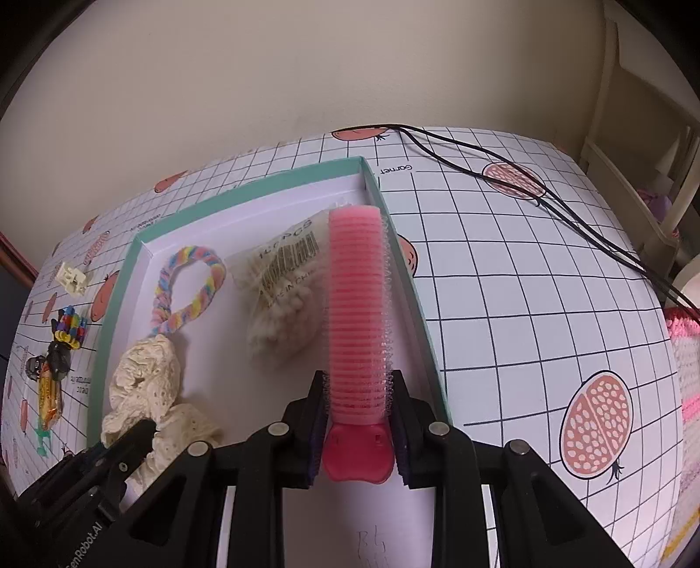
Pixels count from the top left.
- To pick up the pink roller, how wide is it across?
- Approx. 0.8 inches
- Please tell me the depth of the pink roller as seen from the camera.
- Approx. 3.3 inches
